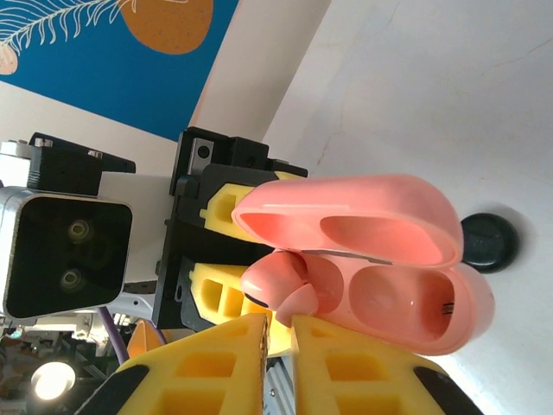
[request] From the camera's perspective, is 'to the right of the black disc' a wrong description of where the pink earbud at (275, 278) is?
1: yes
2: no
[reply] 1
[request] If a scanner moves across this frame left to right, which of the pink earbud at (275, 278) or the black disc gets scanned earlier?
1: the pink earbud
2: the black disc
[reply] 1
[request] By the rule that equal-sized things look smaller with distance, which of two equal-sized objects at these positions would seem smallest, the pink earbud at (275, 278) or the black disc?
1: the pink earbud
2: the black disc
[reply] 2
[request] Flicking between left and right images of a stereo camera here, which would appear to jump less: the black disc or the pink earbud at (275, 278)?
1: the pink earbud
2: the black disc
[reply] 2
